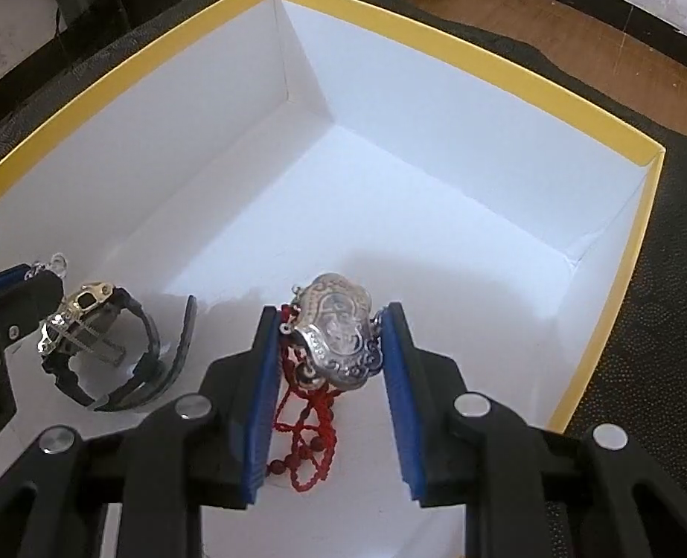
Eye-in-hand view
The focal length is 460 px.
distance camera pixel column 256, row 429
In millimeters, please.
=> Somewhere near 83 millimeters.
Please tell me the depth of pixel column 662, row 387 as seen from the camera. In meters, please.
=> Around 0.221 meters.
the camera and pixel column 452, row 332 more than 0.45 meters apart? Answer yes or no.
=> no
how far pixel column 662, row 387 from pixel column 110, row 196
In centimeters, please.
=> Straight line: 34.7 centimeters.
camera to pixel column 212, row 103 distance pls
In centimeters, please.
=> Its depth is about 26.0 centimeters.
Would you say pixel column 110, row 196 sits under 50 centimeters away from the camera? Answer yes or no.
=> yes
